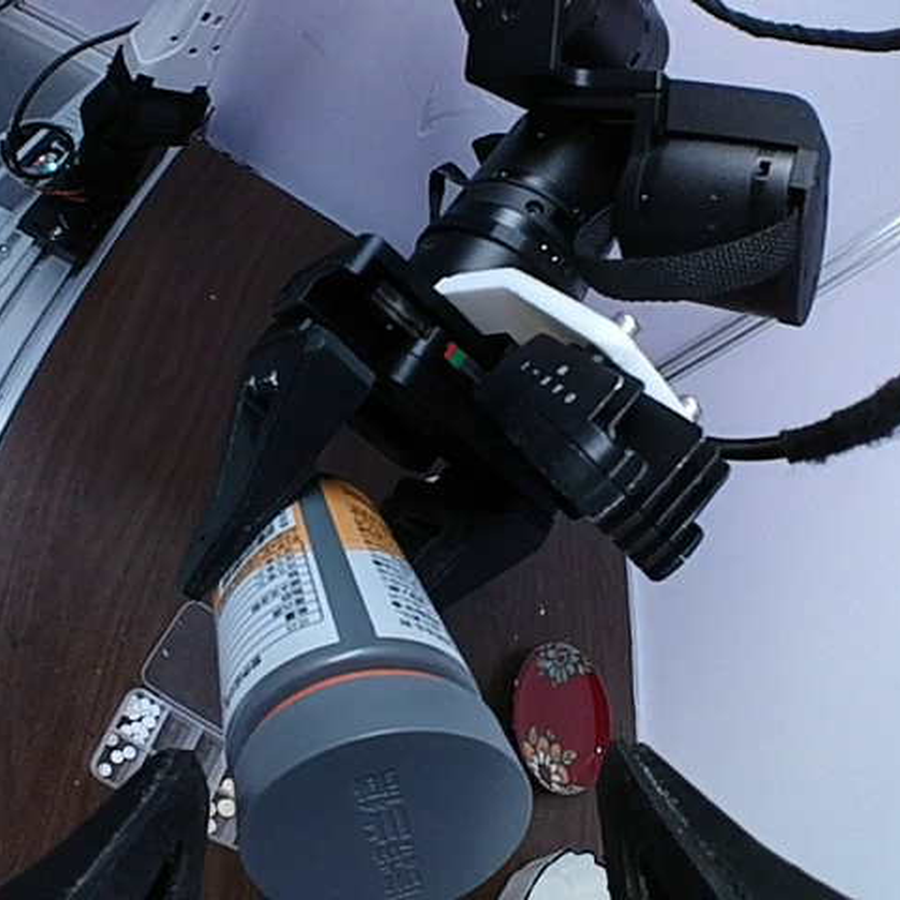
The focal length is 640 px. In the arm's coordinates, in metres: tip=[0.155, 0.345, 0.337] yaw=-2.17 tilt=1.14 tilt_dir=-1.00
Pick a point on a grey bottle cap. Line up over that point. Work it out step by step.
Grey bottle cap: at (381, 786)
Going straight down, the gripper lands at: (403, 784)
Offset right in the image ~ -0.005 m
Offset up in the image ~ -0.001 m
Image right, in the arm's axes = (cos(yaw), sin(yaw)) = (cos(-2.17), sin(-2.17)) = (-0.564, -0.826)
Image up, in the arm's axes = (-sin(yaw), cos(yaw)) = (0.826, -0.564)
Move = offset right * image right + offset up * image up = -0.005 * (-0.564, -0.826) + (-0.001) * (0.826, -0.564) = (0.002, 0.005) m
Goal = tip + move = (0.155, 0.345) + (0.002, 0.005) = (0.157, 0.350) m
Distance to move = sqrt(0.002**2 + 0.005**2) = 0.005 m
Lined up to begin with (within 0.02 m)? 0.005 < 0.02, so yes
